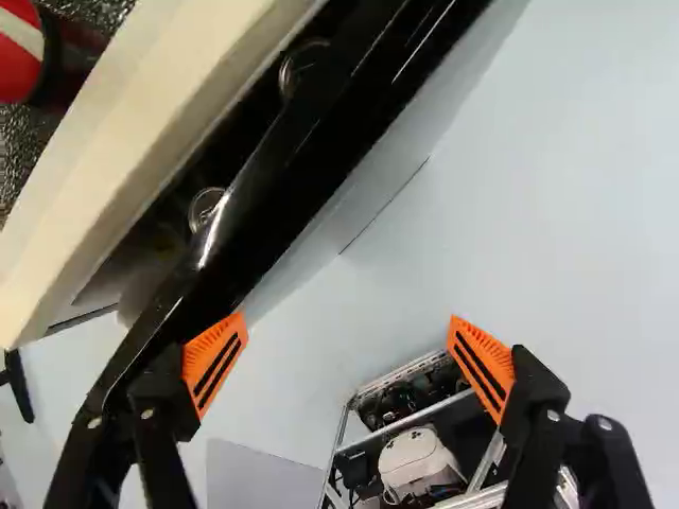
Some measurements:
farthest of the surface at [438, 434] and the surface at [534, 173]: the surface at [534, 173]
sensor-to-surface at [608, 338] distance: 84.5 cm
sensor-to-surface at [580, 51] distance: 69.3 cm
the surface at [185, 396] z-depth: 11.2 cm
